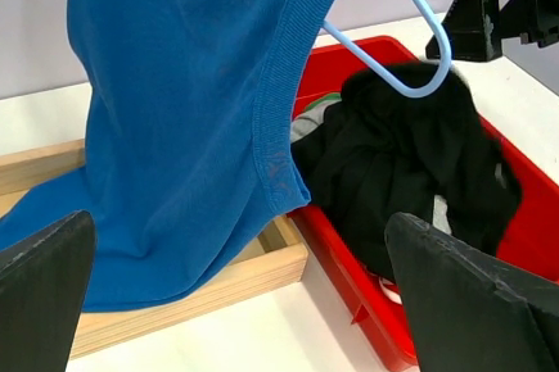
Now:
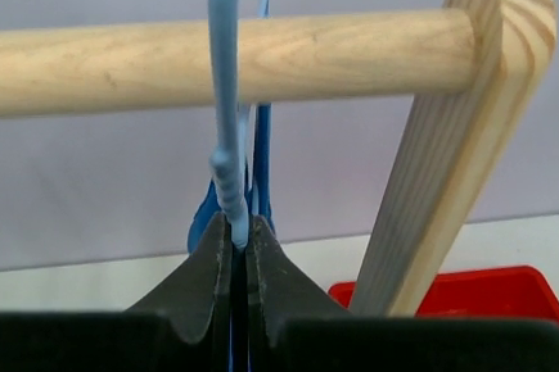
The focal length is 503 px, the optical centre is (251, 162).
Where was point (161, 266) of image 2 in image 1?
[43, 101]
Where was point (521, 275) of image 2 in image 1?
[381, 41]
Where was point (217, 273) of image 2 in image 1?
on the gripper
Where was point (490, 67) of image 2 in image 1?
out of view
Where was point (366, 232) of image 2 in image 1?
hidden
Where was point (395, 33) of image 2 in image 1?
out of view
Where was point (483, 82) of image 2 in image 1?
out of view
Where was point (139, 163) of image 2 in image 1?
out of view
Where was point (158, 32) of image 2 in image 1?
out of view
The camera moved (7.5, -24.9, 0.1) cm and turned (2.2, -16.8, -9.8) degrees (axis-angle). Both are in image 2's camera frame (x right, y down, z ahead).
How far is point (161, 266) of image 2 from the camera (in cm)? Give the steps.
Match in image 1: (43, 101)
Lens distortion: small
Without the rotation = (43, 101) rotated by (-2.2, 16.8, 9.8) degrees = (212, 104)
Disparity in y = 104 - 266 = -162 px
Pixels from centre = 104 - 162 = -58 px
Depth = (focal length · move down - pixels from centre · move ahead) / disparity = (503 · (-24.9) - (-58) · 0.1) / (-162) = (-12524.7 - (-5.8)) / (-162) = -12518.9 / (-162) = 77.3 cm
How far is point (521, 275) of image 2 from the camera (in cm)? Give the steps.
Match in image 1: (381, 41)
Lens distortion: small
Without the rotation = (381, 41) rotated by (-2.2, 16.8, 9.8) degrees = (575, 87)
Disparity in y = 87 - 275 = -188 px
Pixels from centre = 87 - 162 = -75 px
Depth = (focal length · move down - pixels from centre · move ahead) / disparity = (503 · (-24.9) - (-75) · 0.1) / (-188) = (-12524.7 - (-7.5)) / (-188) = -12517.2 / (-188) = 66.6 cm
